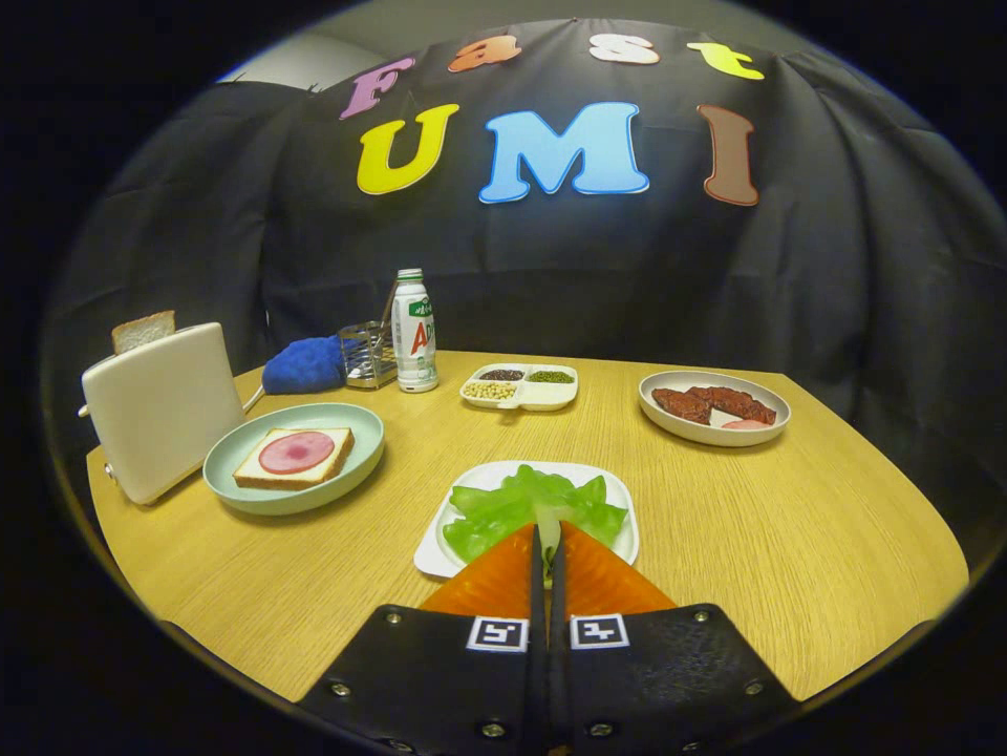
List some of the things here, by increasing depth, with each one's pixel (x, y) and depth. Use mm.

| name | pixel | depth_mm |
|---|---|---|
| white divided dish | [433, 555] | 185 |
| pink ham slice | [296, 453] | 256 |
| white divided dish | [713, 434] | 330 |
| brown cooked meat | [687, 406] | 405 |
| brown cooked meat | [741, 404] | 413 |
| white divided dish | [528, 396] | 464 |
| white bottle | [413, 332] | 471 |
| blue cloth | [311, 364] | 472 |
| metal wire basket | [369, 361] | 508 |

